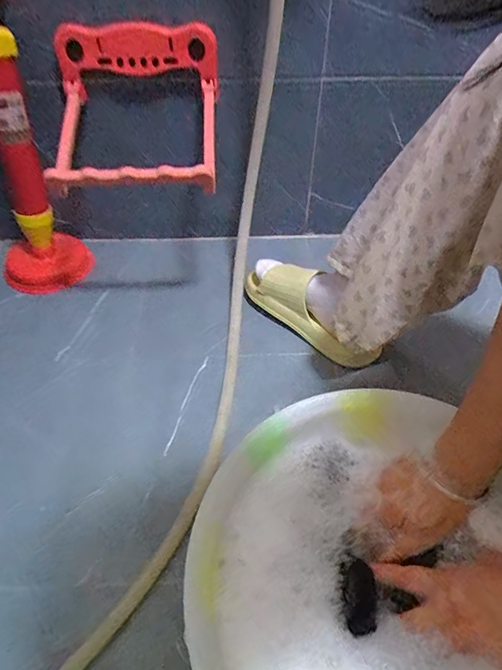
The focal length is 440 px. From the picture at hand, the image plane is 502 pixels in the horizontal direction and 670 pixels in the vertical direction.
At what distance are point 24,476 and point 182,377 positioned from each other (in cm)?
23.2

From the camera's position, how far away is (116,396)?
619mm

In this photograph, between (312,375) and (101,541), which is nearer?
(101,541)

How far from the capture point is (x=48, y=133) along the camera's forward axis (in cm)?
77.0

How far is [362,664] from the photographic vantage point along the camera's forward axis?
0.33 m

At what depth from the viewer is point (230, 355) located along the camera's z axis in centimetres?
64.1

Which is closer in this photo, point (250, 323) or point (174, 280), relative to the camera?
point (250, 323)

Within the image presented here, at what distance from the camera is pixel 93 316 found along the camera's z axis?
71.3 centimetres

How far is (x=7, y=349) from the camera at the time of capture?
0.66 meters

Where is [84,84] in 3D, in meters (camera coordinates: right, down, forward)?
(-0.247, -0.371, 0.651)

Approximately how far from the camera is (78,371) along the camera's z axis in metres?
0.65

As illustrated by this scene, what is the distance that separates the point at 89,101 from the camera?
0.67m

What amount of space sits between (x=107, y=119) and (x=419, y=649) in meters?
0.74

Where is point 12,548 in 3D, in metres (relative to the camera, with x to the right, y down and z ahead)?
(-0.263, 0.235, 0.484)

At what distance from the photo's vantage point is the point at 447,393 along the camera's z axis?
66.1 cm

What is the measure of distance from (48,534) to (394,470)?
387 millimetres

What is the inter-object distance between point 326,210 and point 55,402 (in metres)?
0.58

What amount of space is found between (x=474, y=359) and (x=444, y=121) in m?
0.37

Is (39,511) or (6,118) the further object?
(6,118)

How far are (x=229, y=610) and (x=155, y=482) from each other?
0.20 m

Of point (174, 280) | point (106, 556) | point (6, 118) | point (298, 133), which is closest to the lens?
point (106, 556)

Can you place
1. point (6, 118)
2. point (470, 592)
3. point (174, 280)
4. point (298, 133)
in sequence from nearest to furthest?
1. point (470, 592)
2. point (6, 118)
3. point (298, 133)
4. point (174, 280)

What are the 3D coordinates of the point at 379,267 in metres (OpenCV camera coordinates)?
(0.148, -0.078, 0.502)
